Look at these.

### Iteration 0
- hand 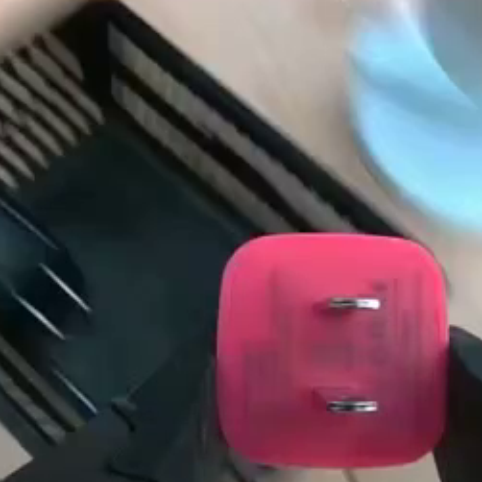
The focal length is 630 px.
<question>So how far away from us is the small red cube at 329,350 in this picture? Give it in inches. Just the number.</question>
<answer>3.5</answer>
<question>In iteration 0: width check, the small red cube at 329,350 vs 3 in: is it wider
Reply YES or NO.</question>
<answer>NO</answer>

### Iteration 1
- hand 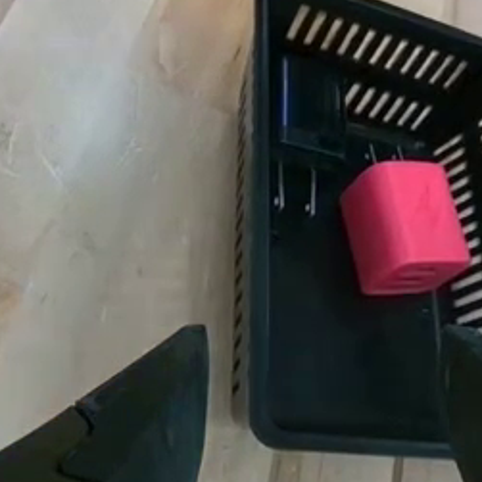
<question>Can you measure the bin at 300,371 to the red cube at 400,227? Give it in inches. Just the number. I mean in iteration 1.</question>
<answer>2.3</answer>
